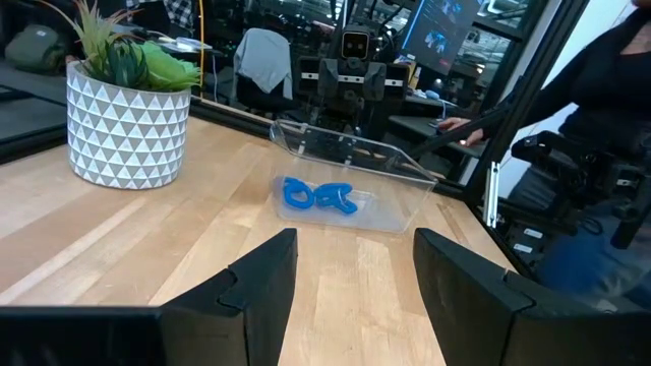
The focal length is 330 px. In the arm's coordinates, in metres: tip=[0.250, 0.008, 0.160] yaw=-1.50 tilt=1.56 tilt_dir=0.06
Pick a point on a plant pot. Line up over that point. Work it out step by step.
Plant pot: at (127, 122)
Where the gripper would land: below the picture
Gap right in the picture ~ -0.224 m
Gap up in the picture ~ 0.277 m
Picture right, in the arm's axes = (cos(yaw), sin(yaw)) = (cos(-1.50), sin(-1.50)) = (0.071, -0.997)
Picture up, in the arm's axes = (-sin(yaw), cos(yaw)) = (0.997, 0.071)
Move = gap right * picture right + gap up * picture up = -0.224 * (0.071, -0.997) + 0.277 * (0.997, 0.071) = (0.260, 0.243) m
Goal = tip + move = (0.250, 0.008) + (0.260, 0.243) = (0.510, 0.251) m
Distance to move = sqrt(0.260**2 + 0.243**2) = 0.356 m
Already lined up (within 0.02 m)? 0.356 >= 0.02, so no
